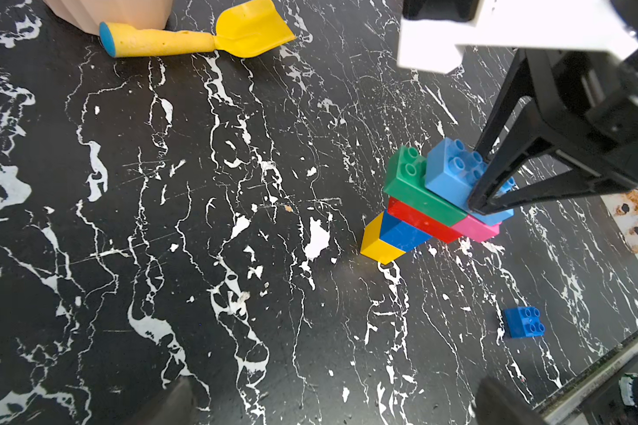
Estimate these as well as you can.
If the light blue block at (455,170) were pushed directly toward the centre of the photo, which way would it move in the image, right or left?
Left.
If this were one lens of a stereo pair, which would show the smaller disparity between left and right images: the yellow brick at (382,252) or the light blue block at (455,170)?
The yellow brick.
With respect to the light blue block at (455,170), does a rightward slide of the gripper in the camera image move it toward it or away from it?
Toward it.
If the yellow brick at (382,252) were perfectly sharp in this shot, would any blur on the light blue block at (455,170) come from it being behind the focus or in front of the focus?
In front of the focus.
